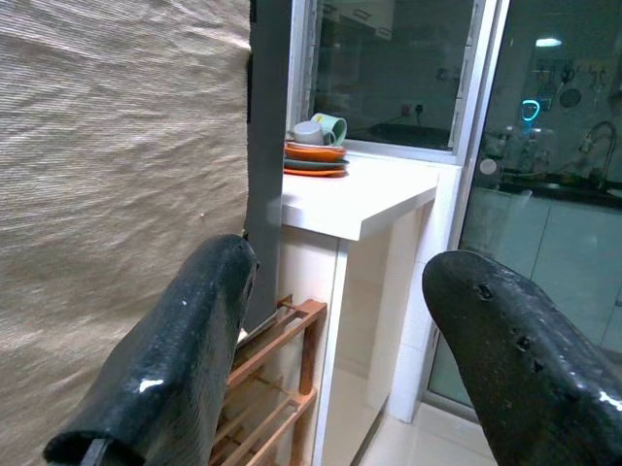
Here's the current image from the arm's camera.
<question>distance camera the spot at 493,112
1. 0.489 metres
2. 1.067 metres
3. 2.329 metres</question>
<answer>2</answer>
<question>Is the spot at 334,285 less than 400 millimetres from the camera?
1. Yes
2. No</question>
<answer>2</answer>
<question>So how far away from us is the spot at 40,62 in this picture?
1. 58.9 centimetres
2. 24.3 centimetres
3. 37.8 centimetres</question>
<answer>2</answer>
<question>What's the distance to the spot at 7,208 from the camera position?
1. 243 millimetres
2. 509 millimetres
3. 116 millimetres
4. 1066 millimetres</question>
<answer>1</answer>
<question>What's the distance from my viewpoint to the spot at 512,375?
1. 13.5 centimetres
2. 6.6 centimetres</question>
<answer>2</answer>
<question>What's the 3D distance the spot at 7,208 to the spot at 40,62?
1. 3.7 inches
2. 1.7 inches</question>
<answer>1</answer>
